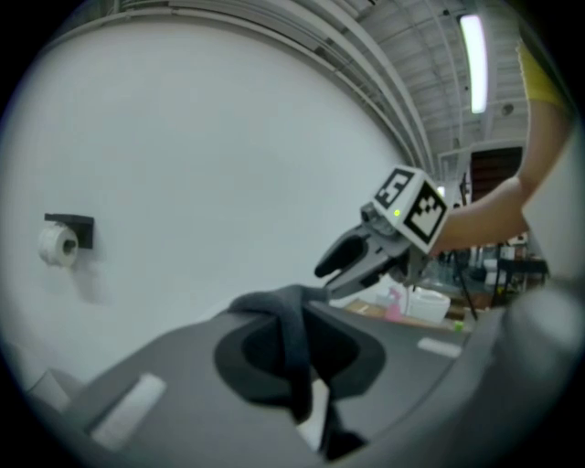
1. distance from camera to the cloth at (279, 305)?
0.083 meters.
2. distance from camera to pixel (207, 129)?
0.373 meters.
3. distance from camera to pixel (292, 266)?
0.566 meters.
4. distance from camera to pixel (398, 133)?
1.282 meters.
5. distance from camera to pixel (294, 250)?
0.572 meters.
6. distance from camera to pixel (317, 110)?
0.683 meters.
